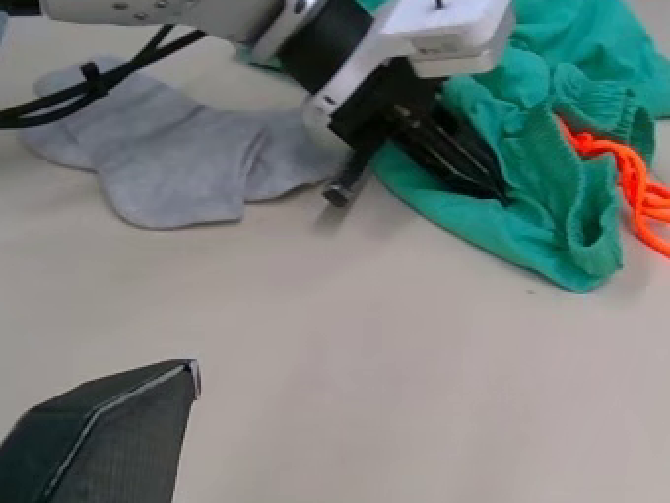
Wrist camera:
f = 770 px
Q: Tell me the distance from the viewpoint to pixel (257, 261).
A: ~35.5 cm.
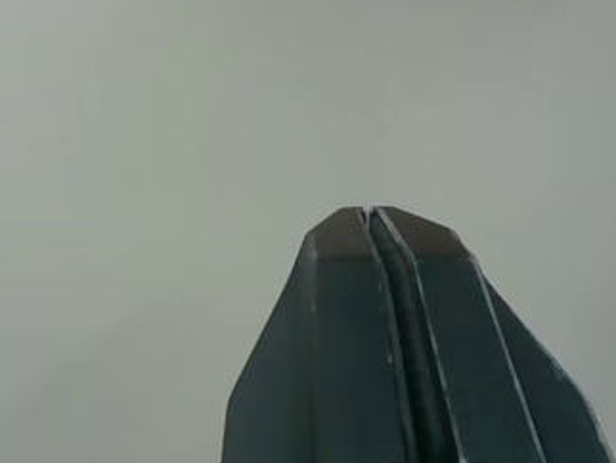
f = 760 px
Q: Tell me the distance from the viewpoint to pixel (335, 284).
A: ~7.3 cm.
